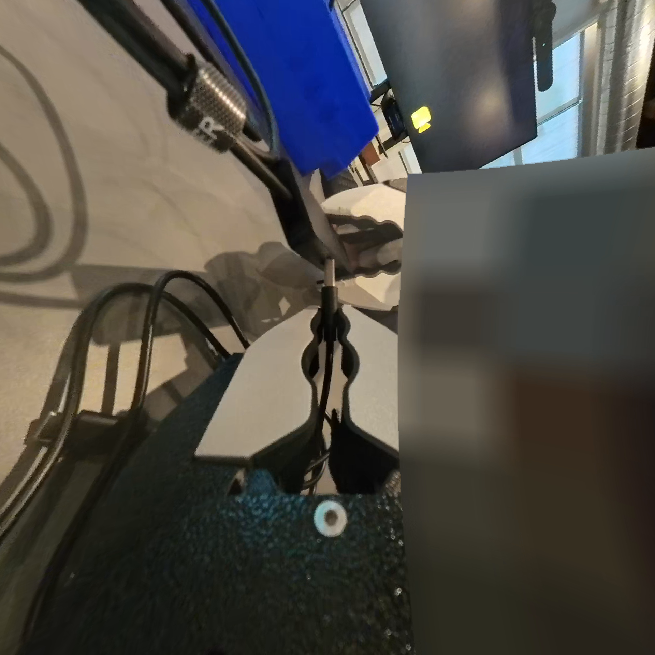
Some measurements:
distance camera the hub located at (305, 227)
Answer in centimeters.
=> Approximately 10.1 centimeters.
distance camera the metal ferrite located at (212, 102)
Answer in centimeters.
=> Approximately 6.3 centimeters.
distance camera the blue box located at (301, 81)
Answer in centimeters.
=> Approximately 27.3 centimeters.
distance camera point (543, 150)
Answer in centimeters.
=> Approximately 384.1 centimeters.
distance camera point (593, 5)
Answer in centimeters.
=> Approximately 255.7 centimeters.
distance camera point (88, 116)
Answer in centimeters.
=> Approximately 12.8 centimeters.
